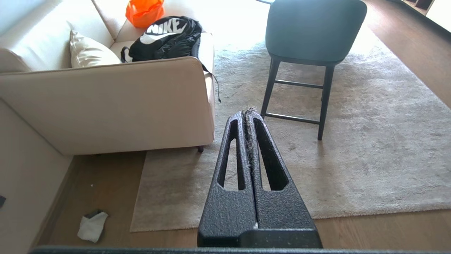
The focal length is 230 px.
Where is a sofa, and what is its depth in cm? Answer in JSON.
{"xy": [106, 102], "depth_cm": 97.4}
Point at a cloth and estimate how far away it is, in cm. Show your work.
Pixel: (92, 226)
Endpoints: (81, 220), (103, 228)
Span in the image = sqrt((103 - 81)^2 + (228 - 220)^2) = 23 px
Physical span ≈ 11.3 cm
Depth = focal length * physical span / span in the image = 230 * 11.3 / 23 = 113.0 cm
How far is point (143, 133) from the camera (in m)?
1.138
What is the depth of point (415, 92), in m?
1.586
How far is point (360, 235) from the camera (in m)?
1.029
